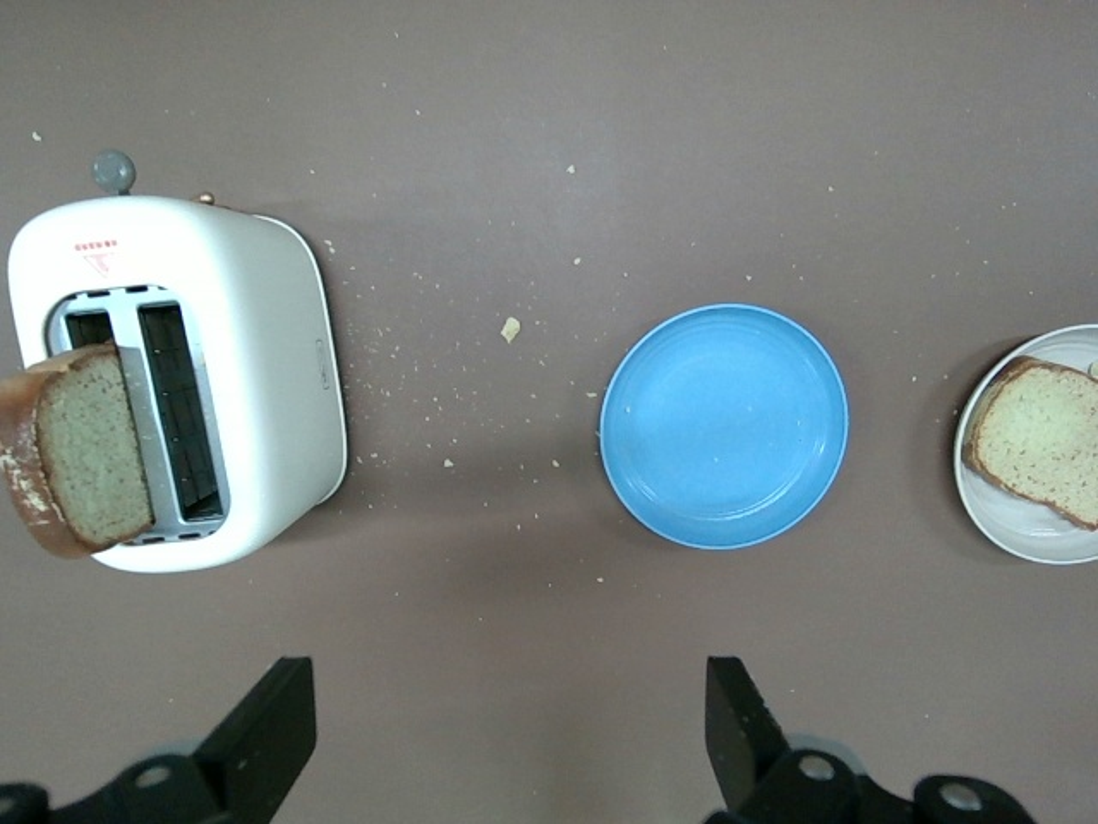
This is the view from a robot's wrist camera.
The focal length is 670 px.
(1) If the image were mistakenly rotated 180 degrees, which side of centre would the blue plate seen at (726, 419) land on, left or right?
1: right
2: left
Solution: 2
(2) Using the usual image convention with the origin at the top-left corner, which has a greater row index: the toaster seen at (203, 290) or the bread slice seen at (71, 454)?
1: the toaster
2: the bread slice
Solution: 2
(3) Scanning this photo from top to bottom, which of the bread slice seen at (71, 454) or the toaster seen at (203, 290) do you reach last?
1: the toaster
2: the bread slice
Solution: 2
(4) If this image were displayed normally, would the toaster seen at (203, 290) show up on the right or left half?
1: right
2: left
Solution: 2
